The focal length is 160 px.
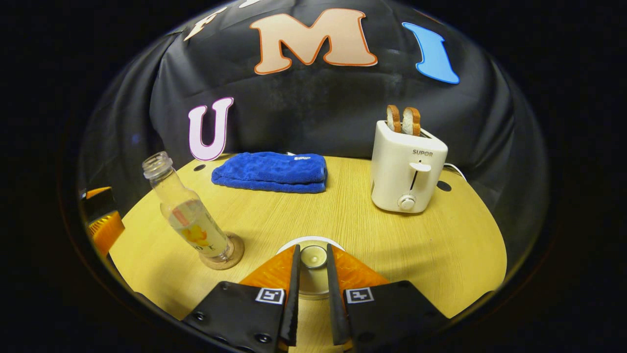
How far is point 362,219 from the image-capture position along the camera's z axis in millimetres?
283

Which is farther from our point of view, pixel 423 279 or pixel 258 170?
pixel 258 170

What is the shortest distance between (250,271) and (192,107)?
799 mm

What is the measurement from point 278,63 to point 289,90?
117 mm

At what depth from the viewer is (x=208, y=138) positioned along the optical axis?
0.557 meters

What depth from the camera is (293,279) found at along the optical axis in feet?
0.282

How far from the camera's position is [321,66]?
35.5 centimetres

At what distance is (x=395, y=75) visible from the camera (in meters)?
0.319

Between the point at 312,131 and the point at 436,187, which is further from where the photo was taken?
the point at 312,131

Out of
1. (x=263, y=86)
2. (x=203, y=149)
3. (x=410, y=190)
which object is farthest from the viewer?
(x=203, y=149)

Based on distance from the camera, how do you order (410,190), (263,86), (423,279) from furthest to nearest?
(263,86)
(410,190)
(423,279)

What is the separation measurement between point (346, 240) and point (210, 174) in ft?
1.591

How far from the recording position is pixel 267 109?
0.489 meters

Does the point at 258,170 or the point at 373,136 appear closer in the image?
the point at 258,170

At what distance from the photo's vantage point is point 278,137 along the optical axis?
55.4cm

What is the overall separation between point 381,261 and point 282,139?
0.528m

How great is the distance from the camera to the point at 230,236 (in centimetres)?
24.5

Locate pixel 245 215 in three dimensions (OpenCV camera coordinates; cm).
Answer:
(-14.5, 8.3, 30.4)

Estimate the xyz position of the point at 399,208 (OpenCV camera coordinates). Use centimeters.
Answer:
(16.4, 6.0, 26.7)

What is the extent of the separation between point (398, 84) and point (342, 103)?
199 mm

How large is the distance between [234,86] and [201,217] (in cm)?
54.8

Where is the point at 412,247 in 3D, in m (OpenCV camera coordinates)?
(0.166, 0.128, 0.206)

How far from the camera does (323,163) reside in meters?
0.440
